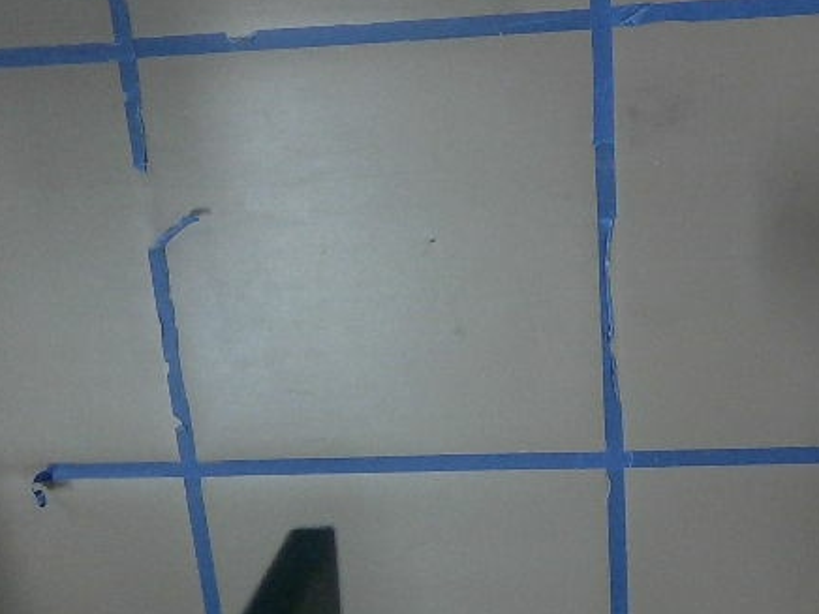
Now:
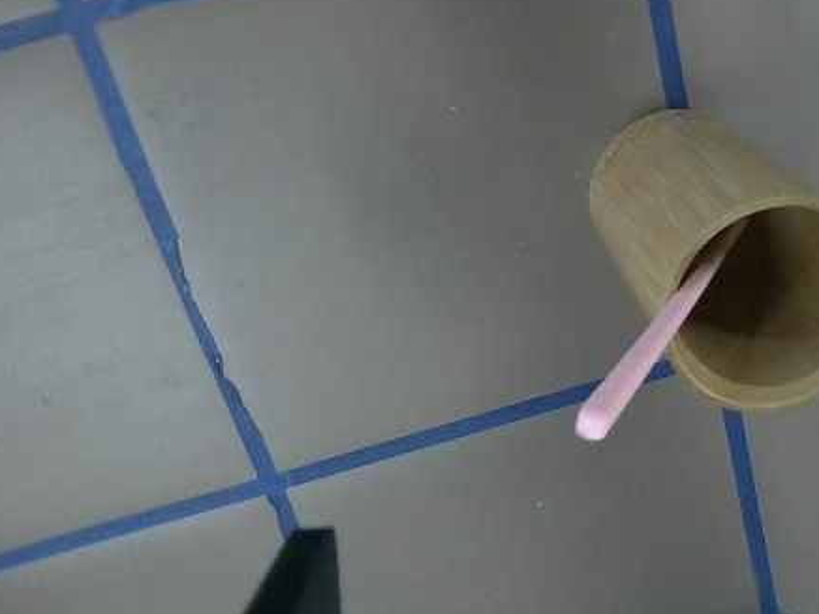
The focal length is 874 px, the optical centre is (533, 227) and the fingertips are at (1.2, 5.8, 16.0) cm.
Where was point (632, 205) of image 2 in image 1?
out of view
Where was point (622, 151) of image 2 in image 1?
out of view
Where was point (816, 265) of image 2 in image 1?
out of view
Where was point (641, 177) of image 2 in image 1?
out of view
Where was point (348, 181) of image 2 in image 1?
[772, 203]
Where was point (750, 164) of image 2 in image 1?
out of view
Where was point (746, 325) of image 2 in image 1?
out of view
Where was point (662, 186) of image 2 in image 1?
out of view
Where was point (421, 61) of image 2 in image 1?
out of view
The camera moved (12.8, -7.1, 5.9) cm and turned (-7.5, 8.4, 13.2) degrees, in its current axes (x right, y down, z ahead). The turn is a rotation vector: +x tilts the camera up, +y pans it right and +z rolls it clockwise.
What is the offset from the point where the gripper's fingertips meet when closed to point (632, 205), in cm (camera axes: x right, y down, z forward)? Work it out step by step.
Same point in image 1: out of view, so can't triangulate
Depth by eye ≈ 34.5 cm
Right of the camera = (x - centre x) * depth / focal length = (632 - 533) * 34.5 / 874 = 3.9 cm
Down from the camera = (y - centre y) * depth / focal length = (205 - 227) * 34.5 / 874 = -0.9 cm
Offset = (right, down, depth) - fingertips = (3.9, -0.9, 34.5) - (1.2, 5.8, 16.0) = (2.7, -6.7, 18.5) cm
Between the fingers? no
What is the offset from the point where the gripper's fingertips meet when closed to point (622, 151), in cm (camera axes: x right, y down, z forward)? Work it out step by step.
Same point in image 1: out of view, so can't triangulate
Depth by eye ≈ 38.6 cm
Right of the camera = (x - centre x) * depth / focal length = (622 - 533) * 38.6 / 874 = 3.9 cm
Down from the camera = (y - centre y) * depth / focal length = (151 - 227) * 38.6 / 874 = -3.4 cm
Offset = (right, down, depth) - fingertips = (3.9, -3.4, 38.6) - (1.2, 5.8, 16.0) = (2.7, -9.2, 22.6) cm
Between the fingers? no
